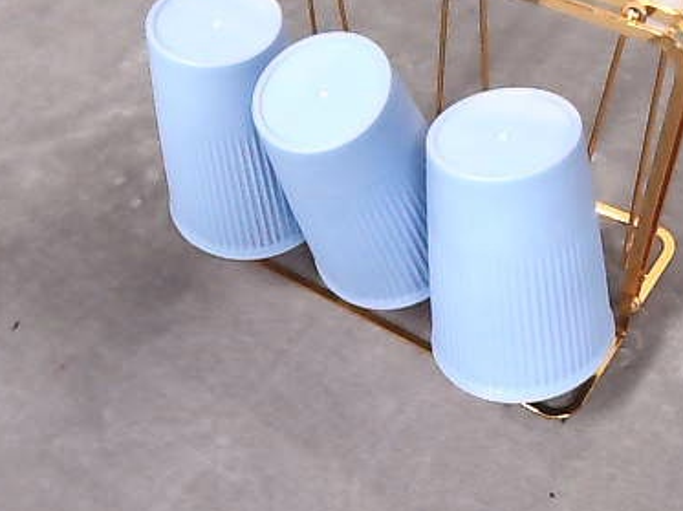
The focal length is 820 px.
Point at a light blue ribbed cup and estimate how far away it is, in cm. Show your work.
Pixel: (522, 323)
Edge pixels: (513, 88), (525, 399)
Size in the image = √((525 - 513)² + (399 - 88)²) = 311 px
Actual size ≈ 12.3 cm
Depth = focal length × actual size / size in the image = 820 × 12.3 / 311 = 32.4 cm
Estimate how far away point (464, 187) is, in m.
0.286
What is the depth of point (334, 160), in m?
0.304
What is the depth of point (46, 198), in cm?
50.6
